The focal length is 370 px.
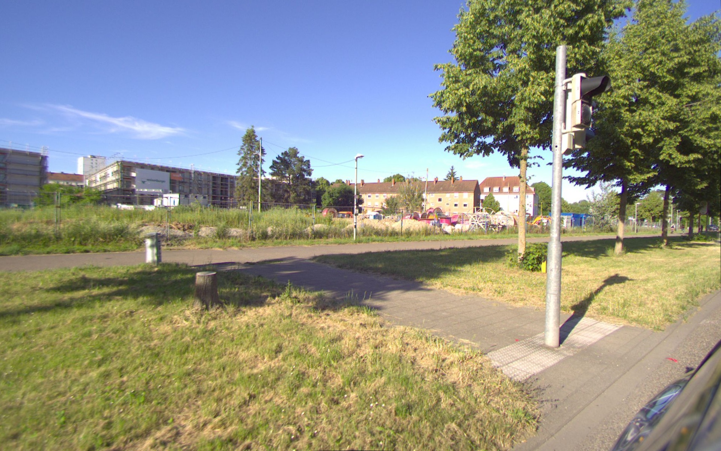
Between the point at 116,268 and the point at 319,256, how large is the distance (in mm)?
5733

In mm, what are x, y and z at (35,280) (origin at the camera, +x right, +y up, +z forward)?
(-6143, -1084, 7144)

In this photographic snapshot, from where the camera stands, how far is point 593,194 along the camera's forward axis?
51377 millimetres

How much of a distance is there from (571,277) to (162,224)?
59.1 ft

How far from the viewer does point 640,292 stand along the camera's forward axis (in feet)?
23.7

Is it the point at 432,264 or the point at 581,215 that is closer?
the point at 432,264

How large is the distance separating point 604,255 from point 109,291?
63.6ft

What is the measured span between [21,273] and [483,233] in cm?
2793

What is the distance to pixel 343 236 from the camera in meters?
20.9

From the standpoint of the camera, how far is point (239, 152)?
7781 cm

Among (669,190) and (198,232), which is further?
(669,190)

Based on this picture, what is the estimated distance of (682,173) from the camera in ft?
78.0

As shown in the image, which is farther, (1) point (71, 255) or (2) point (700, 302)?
(1) point (71, 255)

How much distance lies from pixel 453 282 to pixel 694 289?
4800 millimetres

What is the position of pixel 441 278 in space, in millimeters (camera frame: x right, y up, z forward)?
(1991, -1282, 8688)

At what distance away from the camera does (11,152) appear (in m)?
72.4

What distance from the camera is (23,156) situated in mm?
74503

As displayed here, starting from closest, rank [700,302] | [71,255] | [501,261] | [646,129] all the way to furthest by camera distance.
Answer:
[700,302]
[71,255]
[501,261]
[646,129]

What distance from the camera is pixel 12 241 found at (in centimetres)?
1216

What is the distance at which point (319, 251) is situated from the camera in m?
14.8

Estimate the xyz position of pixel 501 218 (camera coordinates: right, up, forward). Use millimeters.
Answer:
(15120, 215, 38631)

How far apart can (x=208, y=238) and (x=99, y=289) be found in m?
9.64

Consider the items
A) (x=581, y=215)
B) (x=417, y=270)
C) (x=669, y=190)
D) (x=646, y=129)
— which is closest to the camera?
(x=417, y=270)
